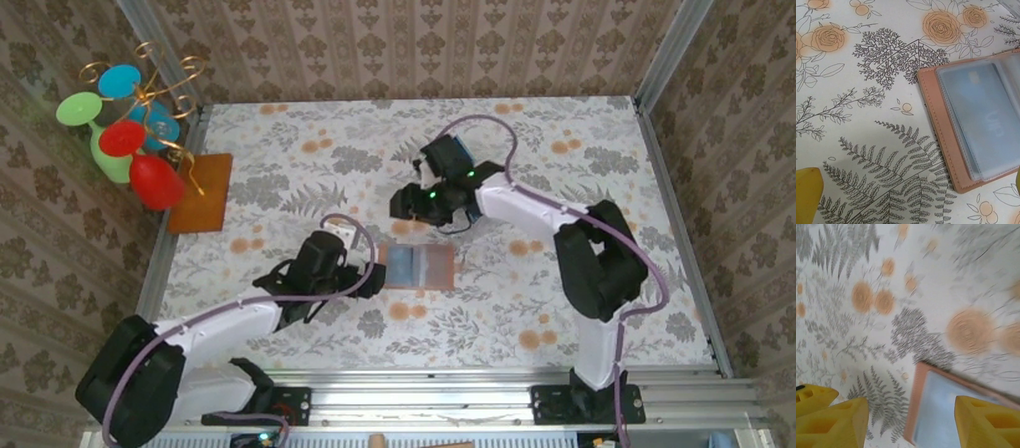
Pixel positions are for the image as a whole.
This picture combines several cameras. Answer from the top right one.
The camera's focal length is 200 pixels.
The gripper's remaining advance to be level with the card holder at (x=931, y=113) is 0.071 meters.
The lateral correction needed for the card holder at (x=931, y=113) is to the right.
